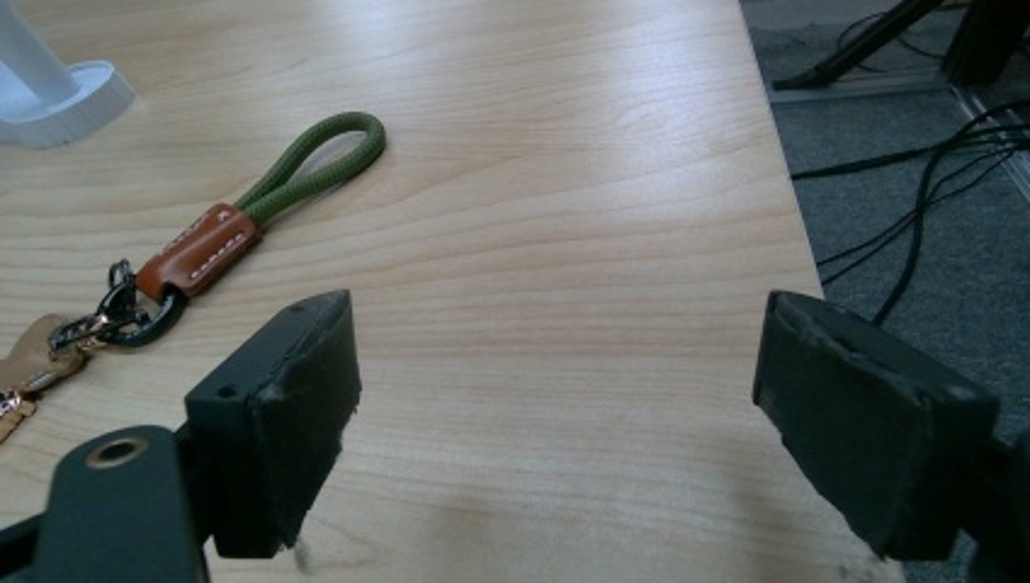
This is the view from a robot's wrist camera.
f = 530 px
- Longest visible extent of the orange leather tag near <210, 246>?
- 38 mm
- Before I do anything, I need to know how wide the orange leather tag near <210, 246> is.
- 18 mm
